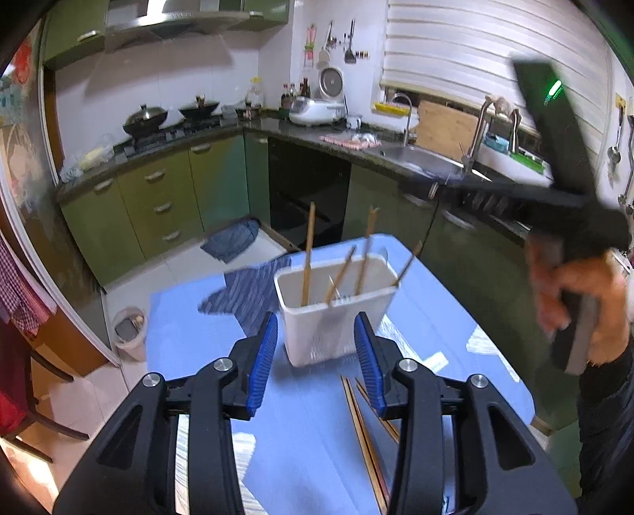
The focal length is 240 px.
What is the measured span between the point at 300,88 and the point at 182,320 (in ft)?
5.80

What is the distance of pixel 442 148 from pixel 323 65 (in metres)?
1.03

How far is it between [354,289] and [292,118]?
134.8 cm

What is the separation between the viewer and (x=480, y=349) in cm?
37.3

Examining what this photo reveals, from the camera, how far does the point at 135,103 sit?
3.664ft

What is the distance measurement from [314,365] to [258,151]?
1.39 metres

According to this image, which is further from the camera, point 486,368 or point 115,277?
point 115,277

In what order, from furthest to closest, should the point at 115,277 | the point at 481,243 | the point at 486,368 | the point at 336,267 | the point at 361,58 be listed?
the point at 115,277 → the point at 361,58 → the point at 481,243 → the point at 486,368 → the point at 336,267

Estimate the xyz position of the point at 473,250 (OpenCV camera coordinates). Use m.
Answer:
(0.560, -0.030, 0.730)

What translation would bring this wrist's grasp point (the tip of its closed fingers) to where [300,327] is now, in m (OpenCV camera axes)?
(-0.016, 0.042, 0.137)

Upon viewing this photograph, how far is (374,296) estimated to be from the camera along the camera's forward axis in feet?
0.88

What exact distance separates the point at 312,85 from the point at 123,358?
7.082 feet

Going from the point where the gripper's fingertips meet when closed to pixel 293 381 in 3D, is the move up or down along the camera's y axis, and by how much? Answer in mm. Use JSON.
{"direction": "down", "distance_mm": 150}

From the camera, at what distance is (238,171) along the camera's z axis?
1574 mm

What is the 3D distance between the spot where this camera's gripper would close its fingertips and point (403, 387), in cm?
6.7

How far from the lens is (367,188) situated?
97.1 cm

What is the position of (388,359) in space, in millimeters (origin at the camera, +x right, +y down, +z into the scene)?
(28, 38, 85)

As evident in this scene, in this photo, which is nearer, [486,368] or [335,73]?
[486,368]

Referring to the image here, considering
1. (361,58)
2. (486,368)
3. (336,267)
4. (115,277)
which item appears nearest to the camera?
(336,267)

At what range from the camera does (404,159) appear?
93.7 centimetres

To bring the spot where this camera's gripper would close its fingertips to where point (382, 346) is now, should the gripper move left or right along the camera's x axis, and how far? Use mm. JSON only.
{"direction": "right", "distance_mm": 28}

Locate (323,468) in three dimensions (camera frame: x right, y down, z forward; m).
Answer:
(0.012, 0.277, 0.234)

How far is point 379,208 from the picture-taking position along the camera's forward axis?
0.97 meters

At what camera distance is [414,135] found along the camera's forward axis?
3.741ft

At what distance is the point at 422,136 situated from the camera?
1.11m

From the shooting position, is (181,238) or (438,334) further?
(181,238)

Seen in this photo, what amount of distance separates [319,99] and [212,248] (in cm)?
133.3
